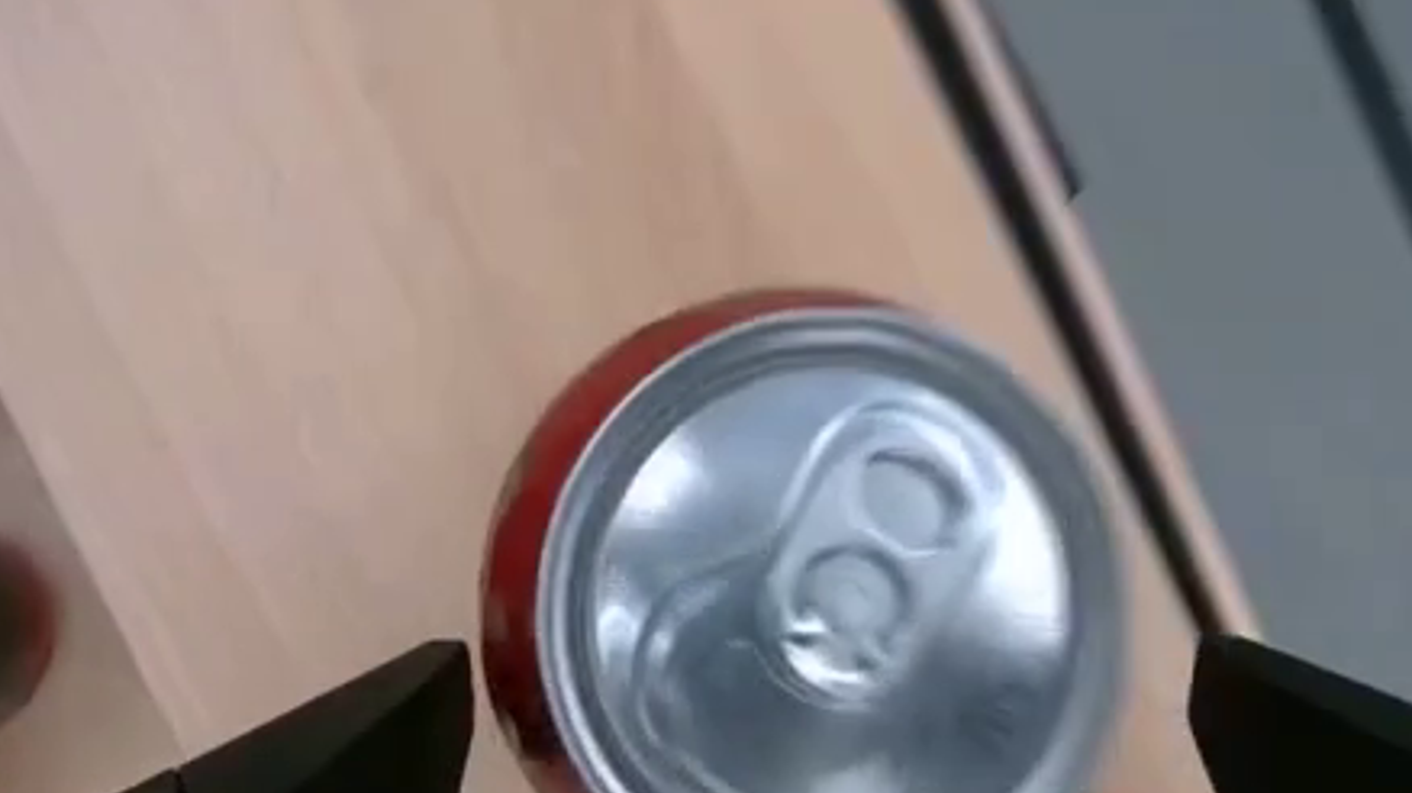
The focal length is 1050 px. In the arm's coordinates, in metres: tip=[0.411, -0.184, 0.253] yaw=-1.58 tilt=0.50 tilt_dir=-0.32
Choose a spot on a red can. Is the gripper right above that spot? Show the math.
Red can: at (804, 607)
Going straight down, the gripper lands at: (845, 671)
Offset right in the picture ≈ -0.006 m
Offset up in the picture ≈ 0.007 m
Picture right, in the arm's axes = (cos(yaw), sin(yaw)) = (cos(-1.58), sin(-1.58)) = (-0.009, -1.000)
Picture up, in the arm's axes = (-sin(yaw), cos(yaw)) = (1.000, -0.009)
Move = offset right × picture right + offset up × picture up = -0.006 × (-0.009, -1.000) + 0.007 × (1.000, -0.009) = (0.007, 0.006) m
Goal = tip + move = (0.411, -0.184) + (0.007, 0.006) = (0.418, -0.178) m
Distance to move = √(0.007² + 0.006²) = 0.009 m
Lined up (within 0.02 m)? 0.009 < 0.02, so yes
